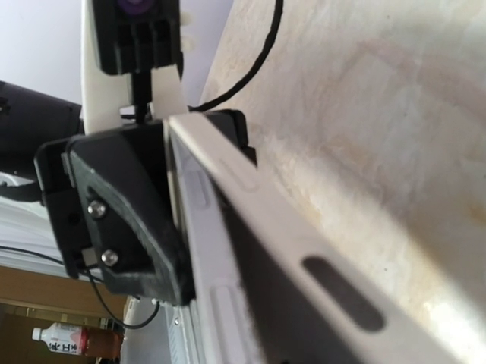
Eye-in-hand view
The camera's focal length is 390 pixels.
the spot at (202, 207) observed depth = 8.5 centimetres
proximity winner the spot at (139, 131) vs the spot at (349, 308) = the spot at (349, 308)
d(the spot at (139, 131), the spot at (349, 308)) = 12.1 centimetres
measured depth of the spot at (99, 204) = 13.9 centimetres
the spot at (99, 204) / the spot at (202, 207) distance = 6.9 centimetres
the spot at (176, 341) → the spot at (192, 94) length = 42.0 centimetres
